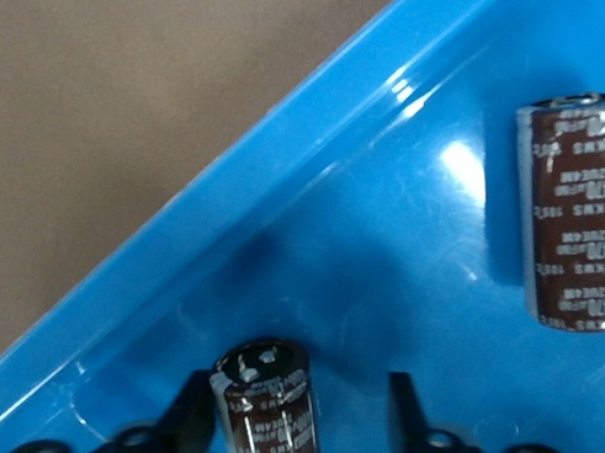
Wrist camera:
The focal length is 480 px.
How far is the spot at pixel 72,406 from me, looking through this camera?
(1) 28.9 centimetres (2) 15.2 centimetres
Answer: 2
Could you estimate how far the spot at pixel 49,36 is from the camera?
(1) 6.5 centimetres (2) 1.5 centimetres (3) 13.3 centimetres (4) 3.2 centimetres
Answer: 3
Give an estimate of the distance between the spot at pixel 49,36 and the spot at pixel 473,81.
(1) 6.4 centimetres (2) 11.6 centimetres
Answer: 2
